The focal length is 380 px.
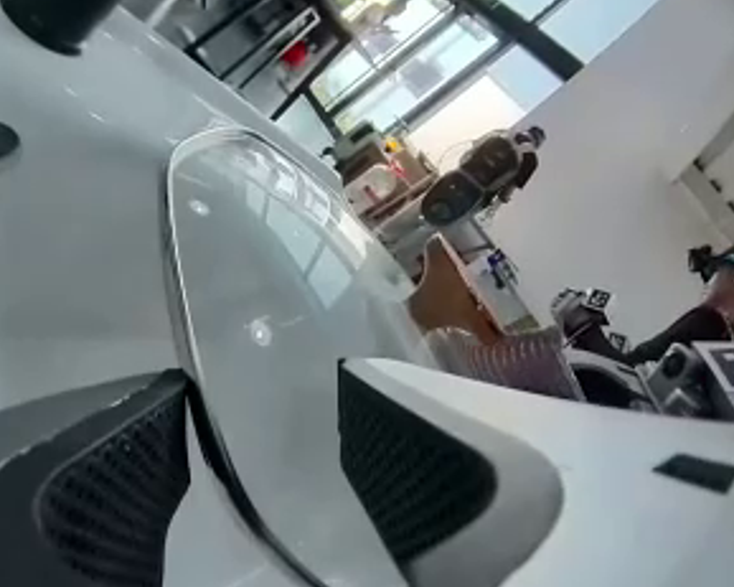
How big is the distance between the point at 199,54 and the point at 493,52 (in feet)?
11.593

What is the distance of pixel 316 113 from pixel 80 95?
15.990 feet

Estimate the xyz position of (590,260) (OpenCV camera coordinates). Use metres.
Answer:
(1.897, -0.190, 3.233)

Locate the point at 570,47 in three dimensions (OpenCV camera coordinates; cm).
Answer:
(234.0, -241.2, 348.8)

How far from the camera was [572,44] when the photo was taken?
11.404 ft

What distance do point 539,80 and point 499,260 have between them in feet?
11.384

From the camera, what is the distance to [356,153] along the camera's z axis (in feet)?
10.438

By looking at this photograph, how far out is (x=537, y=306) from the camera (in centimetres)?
336.6

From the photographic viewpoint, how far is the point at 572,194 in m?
3.254

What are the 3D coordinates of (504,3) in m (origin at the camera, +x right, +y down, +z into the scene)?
(1.832, -3.205, 3.702)

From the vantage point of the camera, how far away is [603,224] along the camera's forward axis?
3185 mm

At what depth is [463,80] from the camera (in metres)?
3.885

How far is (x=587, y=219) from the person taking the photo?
3223 millimetres

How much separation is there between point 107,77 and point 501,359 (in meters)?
0.250

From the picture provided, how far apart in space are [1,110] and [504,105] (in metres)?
4.426

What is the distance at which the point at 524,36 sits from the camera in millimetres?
3654

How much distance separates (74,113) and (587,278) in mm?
3707

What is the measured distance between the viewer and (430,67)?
13.251 ft
